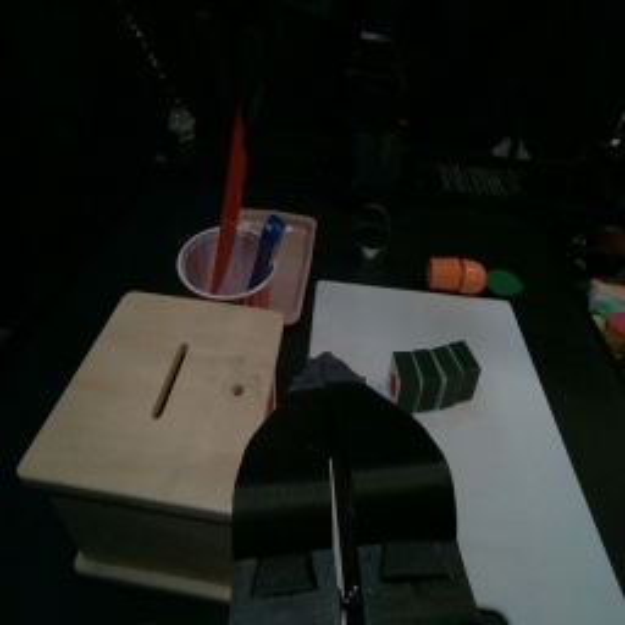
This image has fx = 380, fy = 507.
1. Find the depth of pixel x=604, y=570. In inches, please. Format: JSON
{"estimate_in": 12.7}
2. Find the depth of pixel x=162, y=67. In inches, please. Format: JSON
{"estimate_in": 33.1}
3. Find the depth of the wooden box at x=159, y=404. In inches, please. Format: JSON
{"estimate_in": 10.7}
